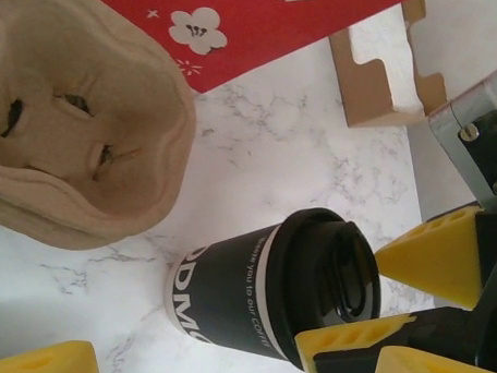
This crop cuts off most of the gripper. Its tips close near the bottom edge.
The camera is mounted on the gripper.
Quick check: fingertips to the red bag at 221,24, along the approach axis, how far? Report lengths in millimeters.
Approx. 213 mm
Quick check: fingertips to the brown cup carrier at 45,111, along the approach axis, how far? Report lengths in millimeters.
Approx. 142 mm
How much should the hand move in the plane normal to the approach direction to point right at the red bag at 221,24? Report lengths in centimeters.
Left 1.2 cm, up 5.6 cm
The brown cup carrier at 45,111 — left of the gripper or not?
Yes
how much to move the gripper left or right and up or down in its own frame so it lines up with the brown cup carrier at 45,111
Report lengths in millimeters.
Left 97 mm, up 21 mm
